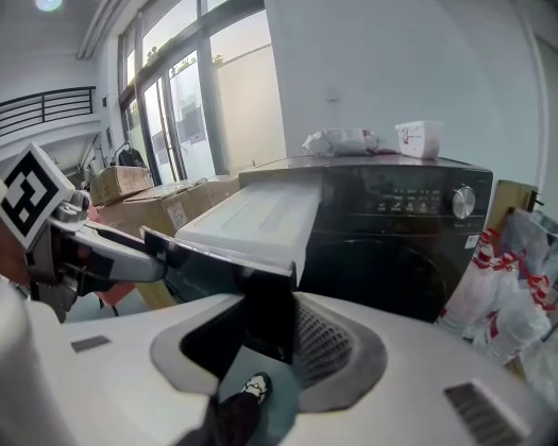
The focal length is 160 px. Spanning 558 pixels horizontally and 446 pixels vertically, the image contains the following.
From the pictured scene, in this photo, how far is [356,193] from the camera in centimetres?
28.5

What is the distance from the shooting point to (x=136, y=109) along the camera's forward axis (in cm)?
180.4

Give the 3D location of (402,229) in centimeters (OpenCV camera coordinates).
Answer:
(24.3, 1.6, 27.6)

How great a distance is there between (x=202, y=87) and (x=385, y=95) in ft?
6.013

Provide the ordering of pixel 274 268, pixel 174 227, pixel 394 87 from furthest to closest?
pixel 394 87 > pixel 174 227 > pixel 274 268

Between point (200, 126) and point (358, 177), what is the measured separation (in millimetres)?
2039

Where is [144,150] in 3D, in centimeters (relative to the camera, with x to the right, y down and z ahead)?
(-235.4, -125.4, 208.7)

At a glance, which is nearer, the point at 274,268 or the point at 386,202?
the point at 274,268

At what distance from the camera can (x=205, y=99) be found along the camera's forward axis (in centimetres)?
141.6

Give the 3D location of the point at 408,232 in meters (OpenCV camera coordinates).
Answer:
(0.257, 0.021, 0.272)

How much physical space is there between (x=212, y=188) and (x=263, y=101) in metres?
0.981

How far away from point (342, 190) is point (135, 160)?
295.6cm

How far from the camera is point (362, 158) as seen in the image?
1.230ft

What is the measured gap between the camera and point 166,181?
7.169 feet

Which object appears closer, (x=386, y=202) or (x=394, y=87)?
(x=386, y=202)

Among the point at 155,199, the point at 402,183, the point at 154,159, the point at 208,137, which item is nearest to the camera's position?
the point at 402,183

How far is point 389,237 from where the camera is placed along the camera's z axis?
288 mm

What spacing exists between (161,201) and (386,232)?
659mm

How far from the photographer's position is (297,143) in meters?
1.099

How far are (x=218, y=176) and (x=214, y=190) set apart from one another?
1.183ft

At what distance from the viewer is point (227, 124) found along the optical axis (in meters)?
1.519

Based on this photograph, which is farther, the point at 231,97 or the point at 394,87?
the point at 231,97

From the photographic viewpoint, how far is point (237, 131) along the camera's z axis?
4.974 feet
